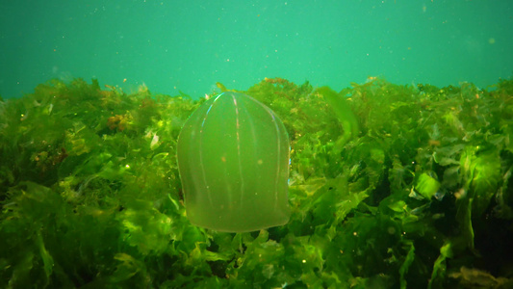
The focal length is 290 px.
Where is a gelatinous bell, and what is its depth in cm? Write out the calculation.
Position in the image: (234, 165)
Edges: (226, 91), (243, 231)
Apparent size = sqrt((243 - 226)^2 + (231 - 91)^2) = 141 px
Actual size ≈ 10.0 cm
Distance = focal length * actual size / apparent size = 290 * 10.0 / 141 = 20.6 cm
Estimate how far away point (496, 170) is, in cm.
20.0
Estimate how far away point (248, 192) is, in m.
0.199
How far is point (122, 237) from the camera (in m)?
0.223
